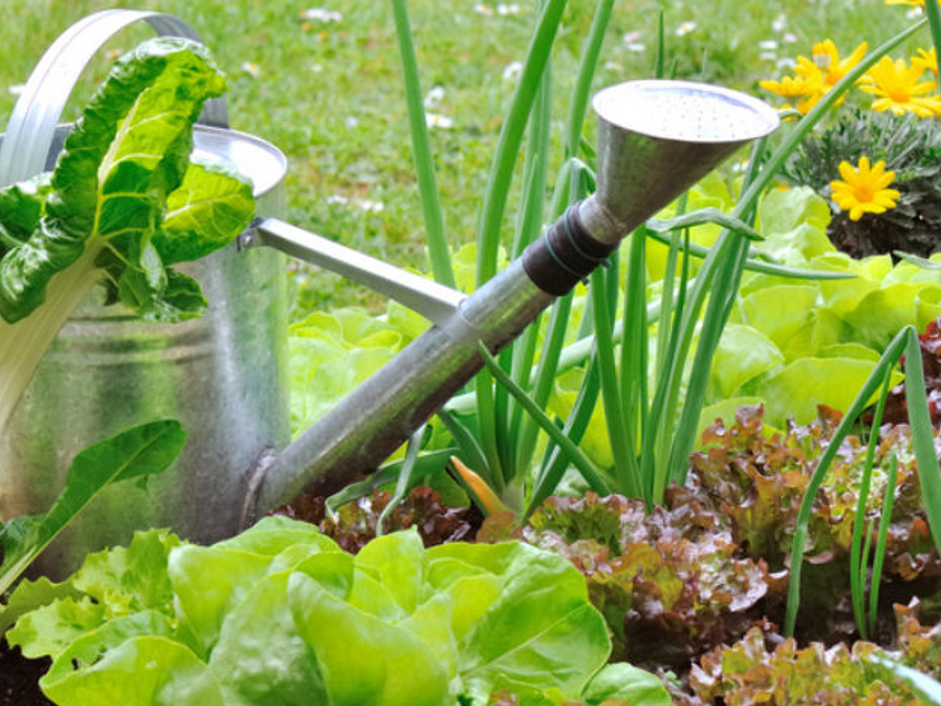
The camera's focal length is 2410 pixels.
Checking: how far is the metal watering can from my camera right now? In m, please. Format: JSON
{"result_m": 1.44}

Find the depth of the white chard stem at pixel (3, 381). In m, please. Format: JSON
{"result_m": 1.34}

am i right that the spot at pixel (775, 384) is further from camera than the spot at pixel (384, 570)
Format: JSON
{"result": true}

